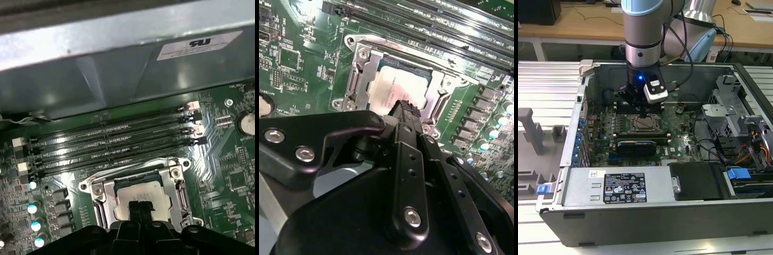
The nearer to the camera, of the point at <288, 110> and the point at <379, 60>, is the point at <379, 60>.
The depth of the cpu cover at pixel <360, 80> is 6.6 in.
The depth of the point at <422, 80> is 6.5 in.
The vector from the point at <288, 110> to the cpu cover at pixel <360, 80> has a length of 3.1 in.
